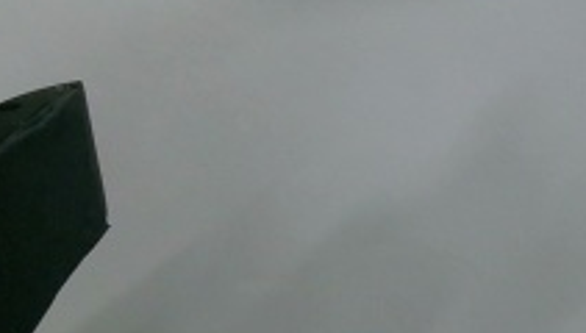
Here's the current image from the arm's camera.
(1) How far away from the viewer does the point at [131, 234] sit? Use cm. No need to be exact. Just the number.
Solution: 14
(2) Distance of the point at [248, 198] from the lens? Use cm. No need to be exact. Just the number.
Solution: 14
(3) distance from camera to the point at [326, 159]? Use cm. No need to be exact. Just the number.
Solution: 14
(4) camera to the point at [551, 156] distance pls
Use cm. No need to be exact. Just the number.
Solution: 14
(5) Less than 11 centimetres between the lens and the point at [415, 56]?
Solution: nope
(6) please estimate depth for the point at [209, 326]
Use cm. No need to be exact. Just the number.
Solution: 13
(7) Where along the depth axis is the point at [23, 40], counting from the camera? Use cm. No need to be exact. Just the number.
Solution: 16
